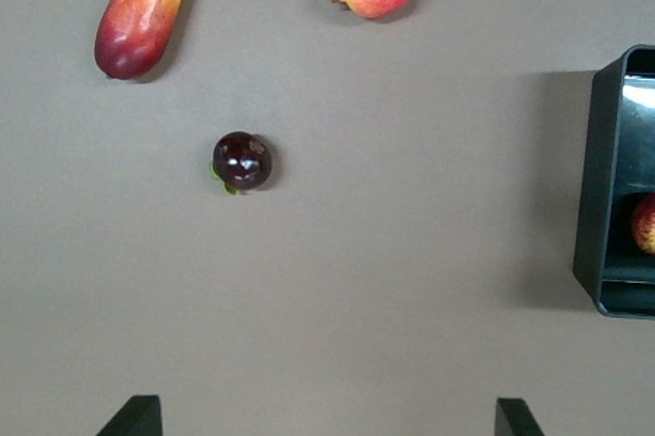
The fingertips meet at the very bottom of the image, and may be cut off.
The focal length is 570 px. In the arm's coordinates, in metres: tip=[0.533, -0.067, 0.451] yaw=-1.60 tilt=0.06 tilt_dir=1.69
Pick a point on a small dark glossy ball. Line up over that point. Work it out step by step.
Small dark glossy ball: at (239, 155)
Spot straight below the gripper: (381, 229)
Gap right in the image ~ -0.137 m
Gap up in the image ~ 0.083 m
Image right, in the arm's axes = (cos(yaw), sin(yaw)) = (cos(-1.60), sin(-1.60)) = (-0.029, -1.000)
Image up, in the arm's axes = (-sin(yaw), cos(yaw)) = (1.000, -0.029)
Move = gap right * image right + gap up * image up = -0.137 * (-0.029, -1.000) + 0.083 * (1.000, -0.029) = (0.087, 0.135) m
New position = tip + move = (0.533, -0.067) + (0.087, 0.135) = (0.620, 0.068) m
Distance to move = sqrt(0.087**2 + 0.135**2) = 0.161 m
Lined up before moving (within 0.02 m)? 0.161 >= 0.02, so no
